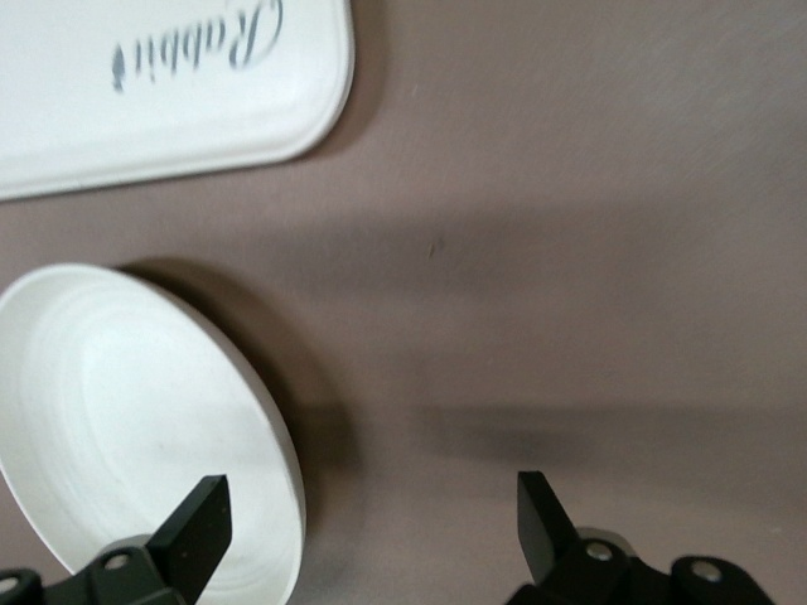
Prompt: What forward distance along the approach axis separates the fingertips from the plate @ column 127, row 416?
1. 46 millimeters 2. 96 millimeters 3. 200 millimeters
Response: 2.

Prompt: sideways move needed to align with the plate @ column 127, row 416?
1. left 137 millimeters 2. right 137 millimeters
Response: 1.

